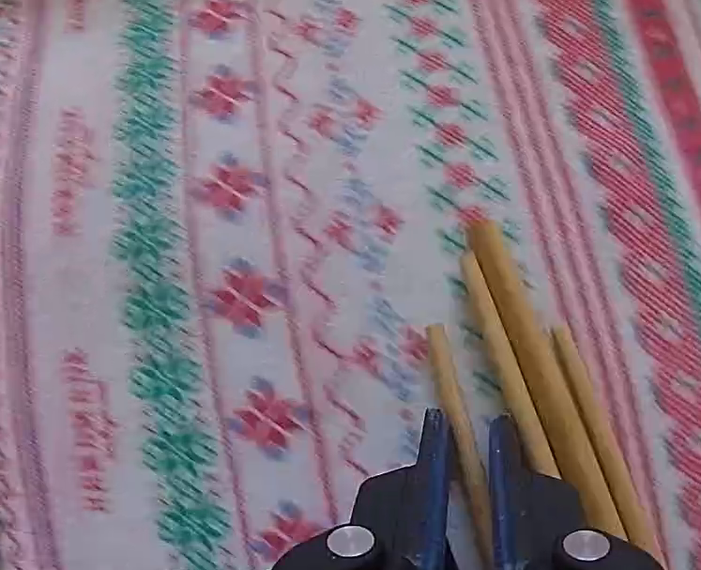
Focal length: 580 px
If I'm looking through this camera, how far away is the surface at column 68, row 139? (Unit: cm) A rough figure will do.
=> 14
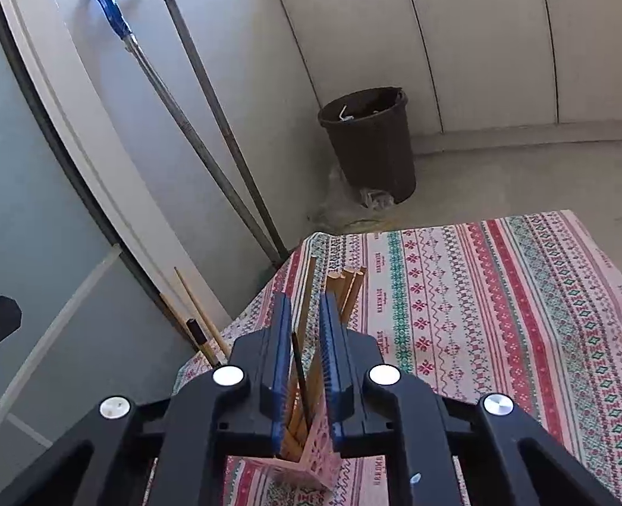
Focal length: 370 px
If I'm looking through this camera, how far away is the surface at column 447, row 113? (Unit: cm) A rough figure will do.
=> 106
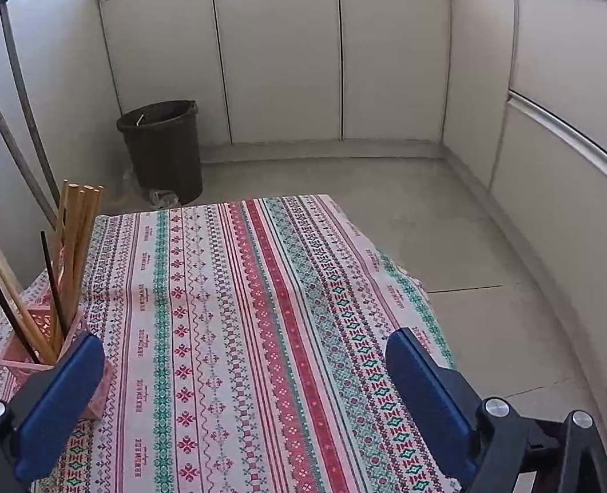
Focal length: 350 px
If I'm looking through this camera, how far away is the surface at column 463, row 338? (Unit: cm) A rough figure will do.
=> 69
